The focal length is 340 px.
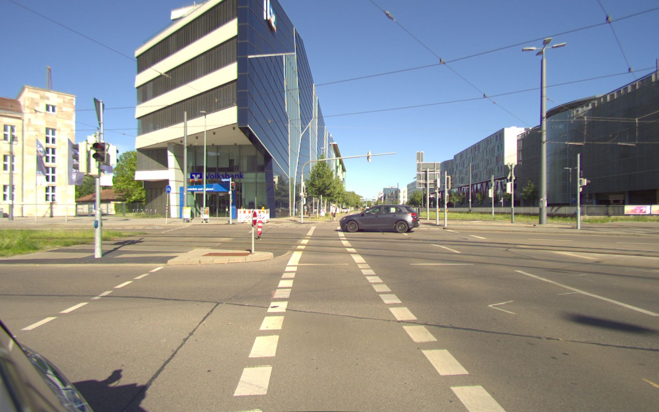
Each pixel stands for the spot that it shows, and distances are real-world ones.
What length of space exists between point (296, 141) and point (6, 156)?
35280 millimetres

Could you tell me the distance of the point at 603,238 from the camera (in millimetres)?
14844

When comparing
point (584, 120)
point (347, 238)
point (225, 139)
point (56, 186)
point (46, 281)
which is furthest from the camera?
point (584, 120)

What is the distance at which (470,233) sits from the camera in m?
17.2

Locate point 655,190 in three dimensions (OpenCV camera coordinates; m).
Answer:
(64.84, -2.73, 67.01)

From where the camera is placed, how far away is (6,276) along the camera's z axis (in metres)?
7.36

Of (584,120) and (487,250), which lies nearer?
(487,250)

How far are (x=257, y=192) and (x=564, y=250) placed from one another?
121 feet

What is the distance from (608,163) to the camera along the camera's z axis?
66146 millimetres

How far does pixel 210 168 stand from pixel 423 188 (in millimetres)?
24189

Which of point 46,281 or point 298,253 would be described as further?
point 298,253

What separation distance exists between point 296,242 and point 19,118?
4708 cm

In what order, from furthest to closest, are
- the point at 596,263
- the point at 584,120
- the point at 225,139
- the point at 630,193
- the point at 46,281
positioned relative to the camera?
the point at 584,120 > the point at 630,193 > the point at 225,139 > the point at 596,263 > the point at 46,281

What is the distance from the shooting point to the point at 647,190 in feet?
216

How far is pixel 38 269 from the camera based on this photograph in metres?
8.16

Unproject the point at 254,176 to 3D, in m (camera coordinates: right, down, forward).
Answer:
(-8.00, -3.19, 39.39)

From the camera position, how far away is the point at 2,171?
40.8 m

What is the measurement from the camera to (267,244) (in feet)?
43.2

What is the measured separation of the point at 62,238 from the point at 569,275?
1878cm

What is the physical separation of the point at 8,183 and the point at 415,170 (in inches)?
1857

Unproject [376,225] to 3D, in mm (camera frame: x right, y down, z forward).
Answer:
(2689, 1022, 17857)

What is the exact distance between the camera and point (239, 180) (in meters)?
39.9

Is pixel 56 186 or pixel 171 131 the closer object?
pixel 171 131
